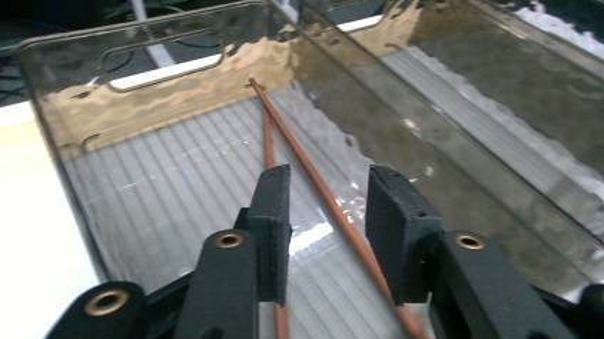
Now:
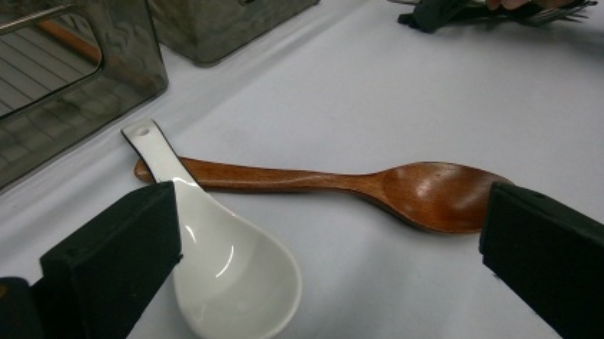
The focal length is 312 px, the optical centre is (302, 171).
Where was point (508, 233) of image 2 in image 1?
on the gripper
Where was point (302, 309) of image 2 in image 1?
out of view
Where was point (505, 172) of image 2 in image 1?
out of view
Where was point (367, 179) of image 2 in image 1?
out of view
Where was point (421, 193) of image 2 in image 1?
out of view
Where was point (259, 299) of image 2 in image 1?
out of view
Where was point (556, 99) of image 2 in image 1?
out of view
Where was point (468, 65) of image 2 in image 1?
out of view
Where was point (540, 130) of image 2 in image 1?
out of view
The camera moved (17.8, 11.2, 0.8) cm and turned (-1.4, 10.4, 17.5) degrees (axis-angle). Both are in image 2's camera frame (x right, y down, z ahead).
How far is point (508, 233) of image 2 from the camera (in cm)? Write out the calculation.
Same point in image 1: it moves with the camera, so can't triangulate
Depth by eye ≈ 7.4 cm
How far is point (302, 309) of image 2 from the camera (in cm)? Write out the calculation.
Same point in image 1: out of view, so can't triangulate
Depth by eye ≈ 12.4 cm
